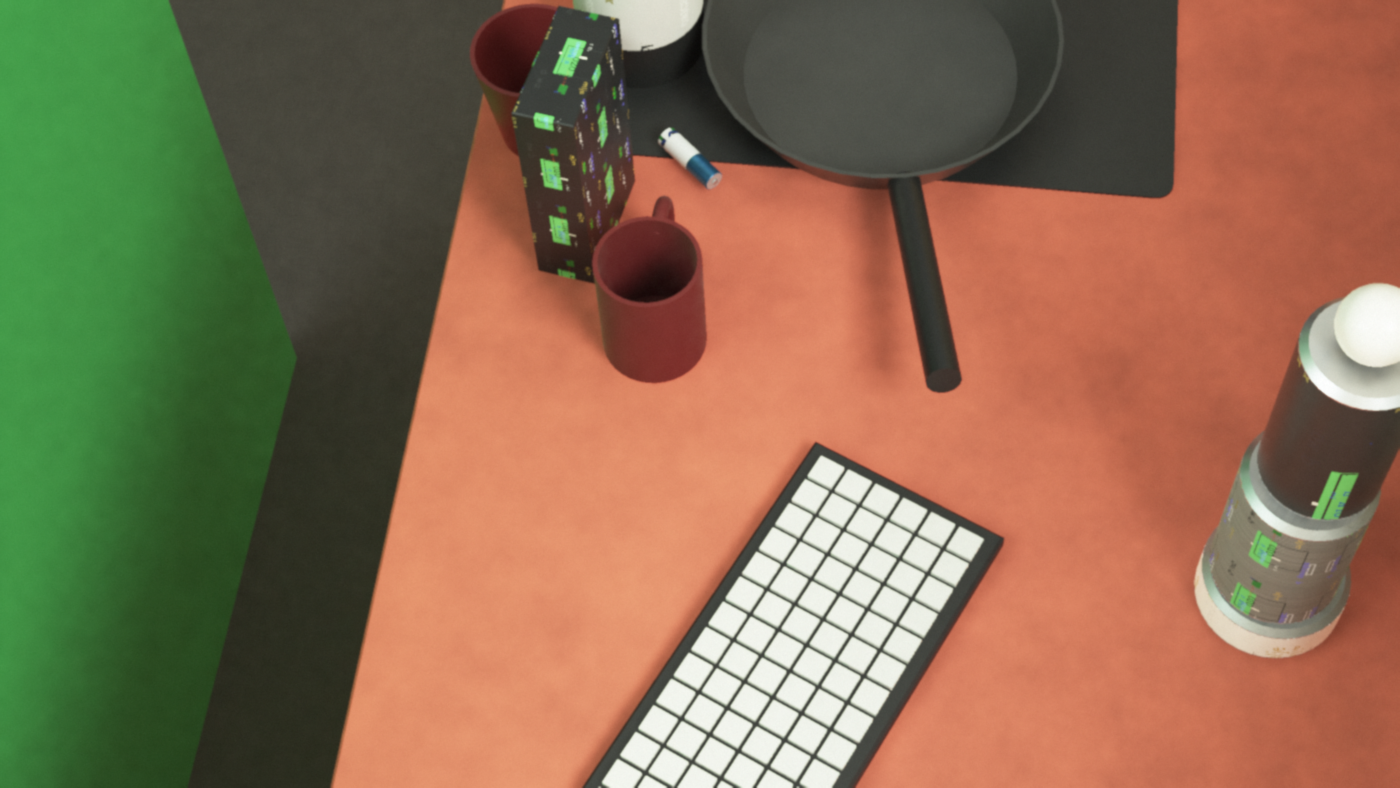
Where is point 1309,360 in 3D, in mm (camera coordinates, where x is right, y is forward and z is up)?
(296, 1079, 16)

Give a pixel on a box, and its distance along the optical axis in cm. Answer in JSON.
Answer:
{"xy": [575, 141], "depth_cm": 130.8}

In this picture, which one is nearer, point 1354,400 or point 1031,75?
point 1354,400

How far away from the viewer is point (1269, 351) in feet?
4.572

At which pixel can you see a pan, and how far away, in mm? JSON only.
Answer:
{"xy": [888, 105], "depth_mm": 1497}

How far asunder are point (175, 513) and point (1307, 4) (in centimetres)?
108.8

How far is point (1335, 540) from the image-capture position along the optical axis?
116.9 centimetres

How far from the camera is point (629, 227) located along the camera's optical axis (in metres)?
1.358

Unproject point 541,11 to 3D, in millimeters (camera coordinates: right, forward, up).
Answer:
(-104, 1454, 251)

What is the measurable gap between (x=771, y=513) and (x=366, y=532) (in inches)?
39.76

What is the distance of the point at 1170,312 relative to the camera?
1.411 meters

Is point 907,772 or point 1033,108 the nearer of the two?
point 907,772

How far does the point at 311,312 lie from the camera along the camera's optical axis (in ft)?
7.887

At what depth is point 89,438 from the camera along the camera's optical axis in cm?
179.1

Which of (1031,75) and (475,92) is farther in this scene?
(475,92)

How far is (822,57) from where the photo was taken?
4.988 feet

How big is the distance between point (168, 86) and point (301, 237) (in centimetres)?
56.1

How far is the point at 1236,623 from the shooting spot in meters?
1.264

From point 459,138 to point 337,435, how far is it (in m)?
0.401
